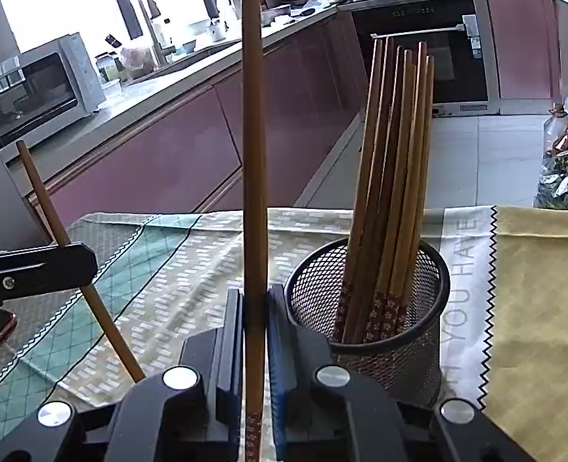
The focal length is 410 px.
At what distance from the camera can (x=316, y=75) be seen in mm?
1945

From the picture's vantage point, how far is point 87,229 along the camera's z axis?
57.4 centimetres

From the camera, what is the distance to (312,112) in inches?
74.91

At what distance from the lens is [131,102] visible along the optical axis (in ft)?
3.189

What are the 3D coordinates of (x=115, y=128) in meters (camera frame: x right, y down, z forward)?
(-0.405, -0.244, 0.888)

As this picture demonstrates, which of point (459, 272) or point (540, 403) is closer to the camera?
point (540, 403)

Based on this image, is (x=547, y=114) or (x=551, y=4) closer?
(x=551, y=4)

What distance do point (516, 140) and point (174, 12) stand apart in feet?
6.544

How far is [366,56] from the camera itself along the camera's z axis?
7.312 ft

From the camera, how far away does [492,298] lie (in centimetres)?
28.0

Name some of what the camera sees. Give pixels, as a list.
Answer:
- mesh cup (415, 361)

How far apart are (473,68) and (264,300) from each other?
2.402m

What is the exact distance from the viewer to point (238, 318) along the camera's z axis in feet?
0.346

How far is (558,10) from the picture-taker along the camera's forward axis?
1.343 m

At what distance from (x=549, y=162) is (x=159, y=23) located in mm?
1707

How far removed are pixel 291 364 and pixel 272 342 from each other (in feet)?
0.034

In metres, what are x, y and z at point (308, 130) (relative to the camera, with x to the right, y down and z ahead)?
(0.121, -0.470, 1.858)

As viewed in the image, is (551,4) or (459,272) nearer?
(459,272)
